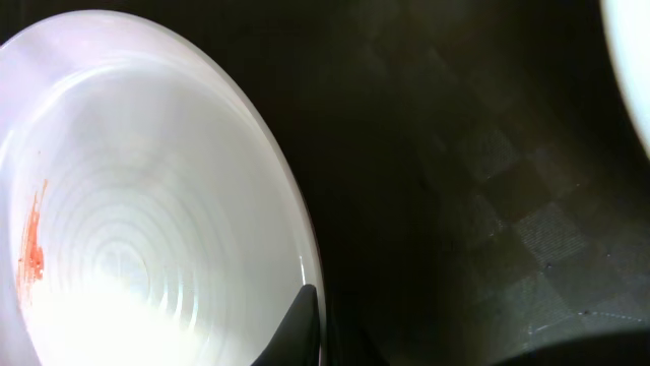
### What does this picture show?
A close view of a shiny white plate with a reddish-orange smear, on a dark surface with a faint checkered pattern.

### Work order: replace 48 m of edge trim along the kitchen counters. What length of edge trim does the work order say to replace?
The work order says to replace 48 m of edge trim.

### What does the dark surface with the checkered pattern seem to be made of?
Possibly plastic or vinyl

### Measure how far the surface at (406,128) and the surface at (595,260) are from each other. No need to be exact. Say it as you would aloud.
two inches

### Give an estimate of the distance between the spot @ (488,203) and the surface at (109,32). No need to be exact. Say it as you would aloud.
five inches

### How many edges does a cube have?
Twelve edges

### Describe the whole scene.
A glossy white plate with faint circular ridges and an orange-red smear fills the left side, with bright light reflecting off it. The surface around it is dark, with a faint checkered pattern showing on the right. Part of another white object shows at the upper right, and dark pointed gripper tips reach in from the bottom edge.

